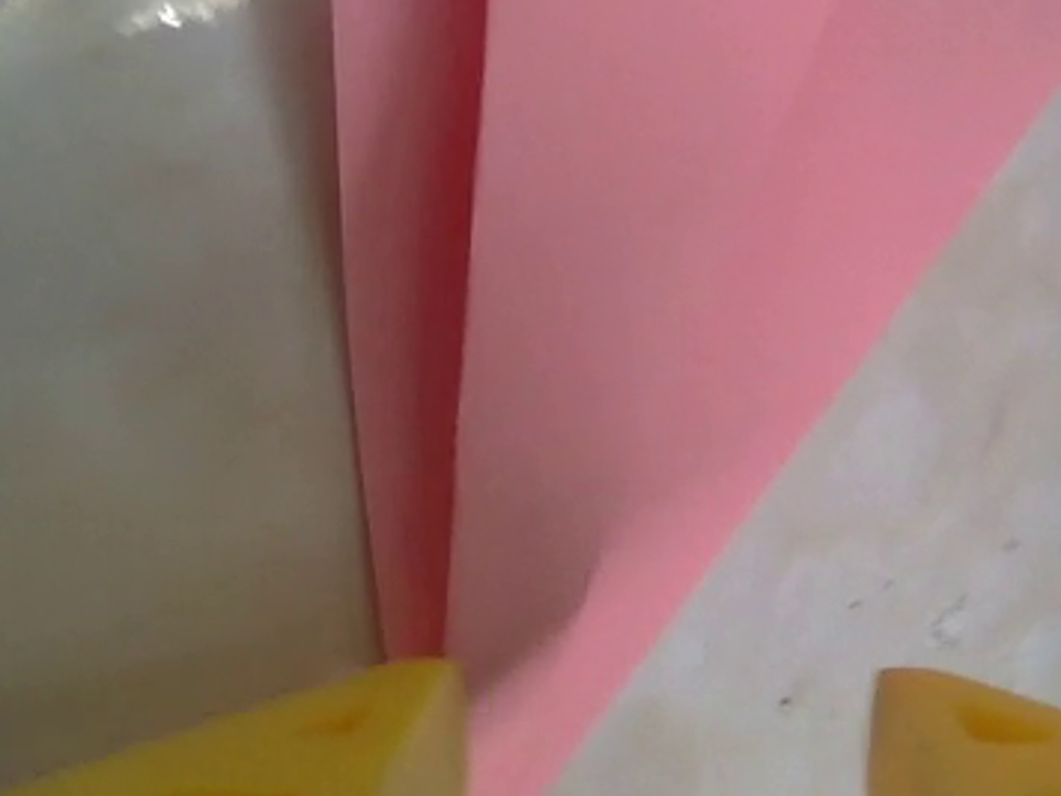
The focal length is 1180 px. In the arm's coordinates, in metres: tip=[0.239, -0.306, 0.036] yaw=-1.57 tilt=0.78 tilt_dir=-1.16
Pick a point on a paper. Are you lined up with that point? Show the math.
Paper: pixel (710, 16)
Where the gripper would land if lowered vertically: (507, 626)
Error right in the image ≈ 0.025 m
Error up in the image ≈ 0.057 m
Image right, in the arm's axes = (cos(yaw), sin(yaw)) = (cos(-1.57), sin(-1.57)) = (0.001, -1.000)
Image up, in the arm's axes = (-sin(yaw), cos(yaw)) = (1.000, 0.001)
Move = error right * image right + error up * image up = 0.025 * (0.001, -1.000) + 0.057 * (1.000, 0.001) = (0.057, -0.025) m
Target = tip + move = (0.239, -0.306) + (0.057, -0.025) = (0.296, -0.331) m
Distance to move = sqrt(0.057^2 + (-0.025)^2) = 0.062 m
Lined up (within 0.02 m)? 0.062 >= 0.02, so no
